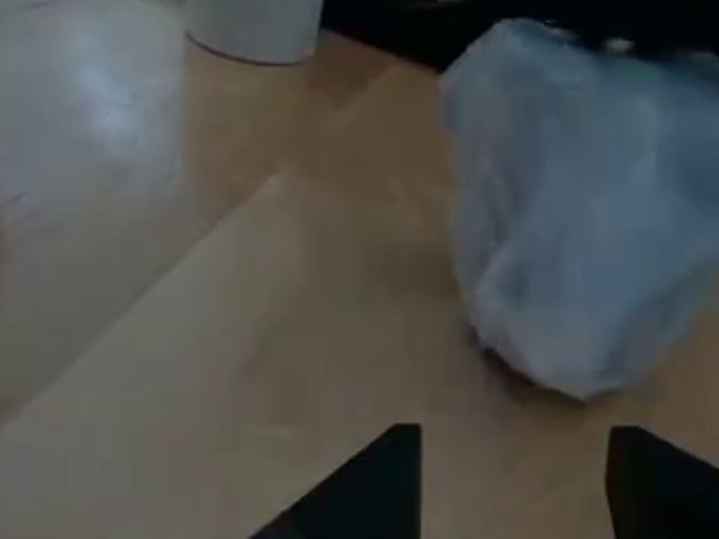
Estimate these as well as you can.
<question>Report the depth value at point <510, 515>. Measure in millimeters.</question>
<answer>210</answer>
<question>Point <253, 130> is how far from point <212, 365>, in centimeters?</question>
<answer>16.1</answer>
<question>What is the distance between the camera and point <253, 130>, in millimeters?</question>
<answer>366</answer>
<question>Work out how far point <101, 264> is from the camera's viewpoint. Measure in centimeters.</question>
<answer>26.6</answer>
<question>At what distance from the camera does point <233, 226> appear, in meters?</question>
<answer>0.299</answer>
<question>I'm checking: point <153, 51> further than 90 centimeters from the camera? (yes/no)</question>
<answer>No</answer>
